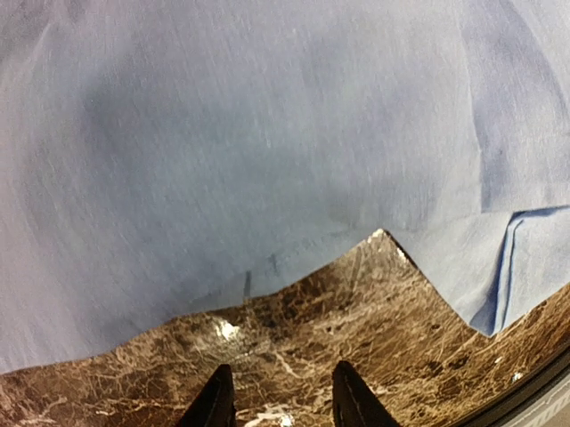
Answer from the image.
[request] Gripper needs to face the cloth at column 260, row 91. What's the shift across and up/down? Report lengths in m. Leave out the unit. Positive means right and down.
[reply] -0.007, -0.086
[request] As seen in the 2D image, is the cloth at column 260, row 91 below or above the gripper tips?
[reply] above
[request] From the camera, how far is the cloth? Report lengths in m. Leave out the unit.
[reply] 0.083
